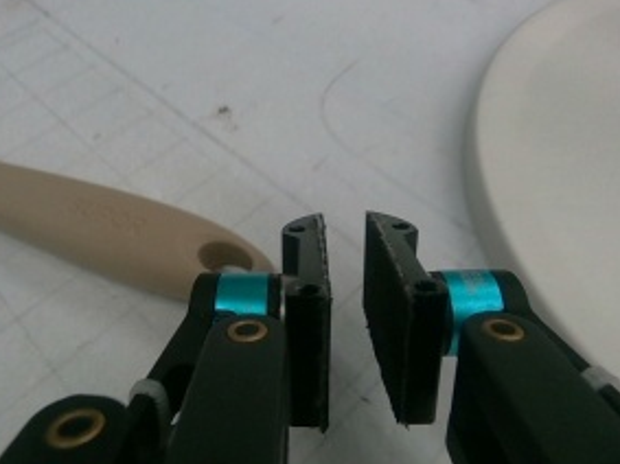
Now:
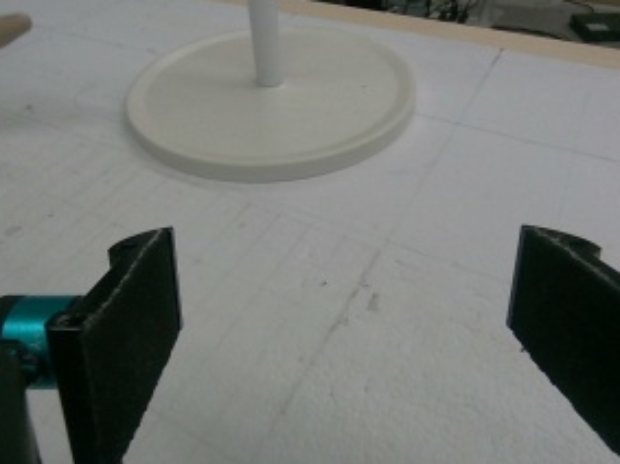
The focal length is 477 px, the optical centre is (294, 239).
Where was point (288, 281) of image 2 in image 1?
out of view
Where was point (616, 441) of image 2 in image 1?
on the gripper
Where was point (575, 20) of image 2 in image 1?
out of view
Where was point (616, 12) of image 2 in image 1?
out of view
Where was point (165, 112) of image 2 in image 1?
[604, 242]
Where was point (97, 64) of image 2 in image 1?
[353, 8]
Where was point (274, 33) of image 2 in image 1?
out of view
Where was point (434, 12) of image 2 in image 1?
out of view
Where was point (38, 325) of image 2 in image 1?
on the gripper
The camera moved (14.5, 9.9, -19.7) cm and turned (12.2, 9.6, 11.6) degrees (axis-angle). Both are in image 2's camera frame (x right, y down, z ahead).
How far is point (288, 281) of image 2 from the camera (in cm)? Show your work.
Match in image 1: out of view, so can't triangulate
Estimated depth: about 22.7 cm
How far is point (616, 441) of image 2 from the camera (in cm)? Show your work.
Match in image 1: it moves with the camera, so can't triangulate
Estimated depth: about 7.5 cm
